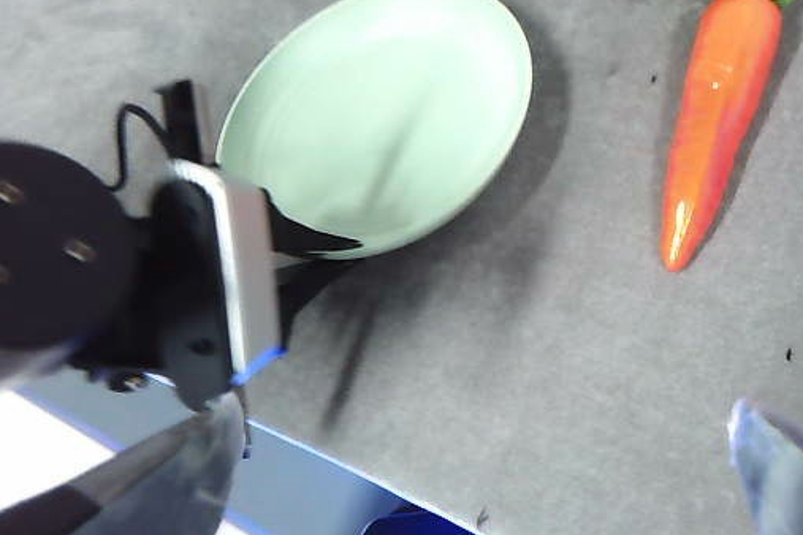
Moving the carrot seen at (x=718, y=127) horizontally to reach the plate seen at (x=385, y=110): right or left?
[a] right
[b] left
b
If the gripper travels 45 centimeters the way it's pointing, do its fingertips stop short of the point level with the plate seen at (x=385, y=110)?
[a] No
[b] Yes
a
